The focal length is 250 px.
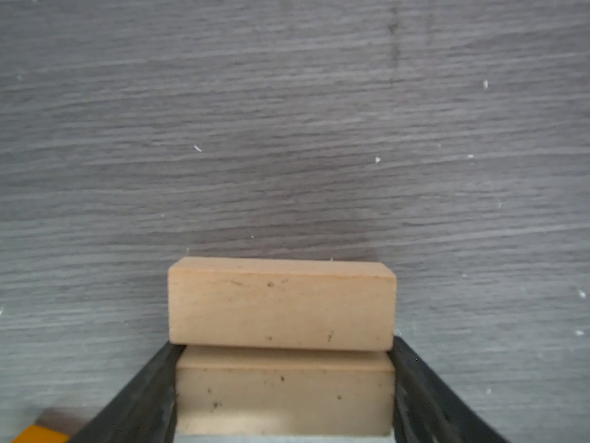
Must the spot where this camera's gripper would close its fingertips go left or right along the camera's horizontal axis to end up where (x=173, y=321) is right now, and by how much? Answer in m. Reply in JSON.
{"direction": "left", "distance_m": 0.034}

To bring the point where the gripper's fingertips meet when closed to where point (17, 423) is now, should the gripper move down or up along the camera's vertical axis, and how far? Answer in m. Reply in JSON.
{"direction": "down", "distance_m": 0.032}

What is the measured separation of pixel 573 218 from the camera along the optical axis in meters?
0.10

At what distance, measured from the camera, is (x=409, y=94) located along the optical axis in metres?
0.09

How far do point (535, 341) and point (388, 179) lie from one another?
0.273 ft

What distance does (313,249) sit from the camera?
9.5 centimetres

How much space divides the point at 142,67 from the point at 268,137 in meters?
0.05

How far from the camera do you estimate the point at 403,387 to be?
0.08 m

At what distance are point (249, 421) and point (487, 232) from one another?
0.348 feet

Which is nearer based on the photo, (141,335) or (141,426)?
(141,426)

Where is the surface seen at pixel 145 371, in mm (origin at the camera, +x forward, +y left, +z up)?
(74, 46, -43)

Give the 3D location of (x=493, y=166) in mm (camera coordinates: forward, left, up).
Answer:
(94, -72, 19)

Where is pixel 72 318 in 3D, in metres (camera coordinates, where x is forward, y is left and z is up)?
(0.095, 0.089, -0.036)

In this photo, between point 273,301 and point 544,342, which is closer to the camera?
point 273,301

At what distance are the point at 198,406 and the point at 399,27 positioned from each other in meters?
0.14

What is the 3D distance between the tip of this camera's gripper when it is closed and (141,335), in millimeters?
55

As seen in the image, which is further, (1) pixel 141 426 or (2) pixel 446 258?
(2) pixel 446 258

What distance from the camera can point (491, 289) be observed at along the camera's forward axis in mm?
100

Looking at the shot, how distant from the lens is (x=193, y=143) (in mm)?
88

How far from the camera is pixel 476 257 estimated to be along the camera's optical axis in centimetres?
9.8

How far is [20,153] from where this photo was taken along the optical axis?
86 millimetres

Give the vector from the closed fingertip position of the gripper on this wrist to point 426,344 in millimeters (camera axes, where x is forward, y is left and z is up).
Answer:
(6, -57, 3)

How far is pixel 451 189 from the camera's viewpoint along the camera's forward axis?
0.309 feet
